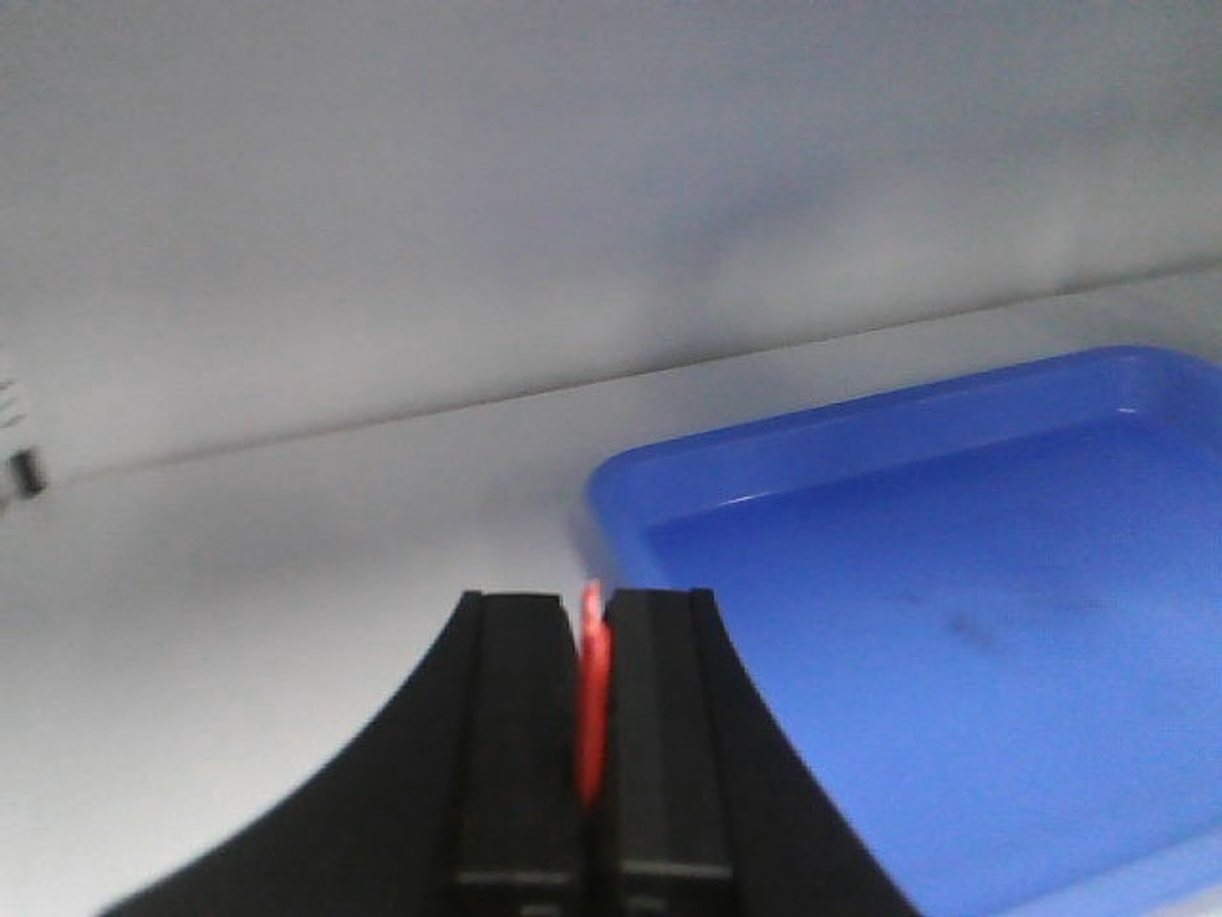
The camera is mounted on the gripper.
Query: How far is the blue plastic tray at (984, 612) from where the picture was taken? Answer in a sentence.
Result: It's about 369mm away.
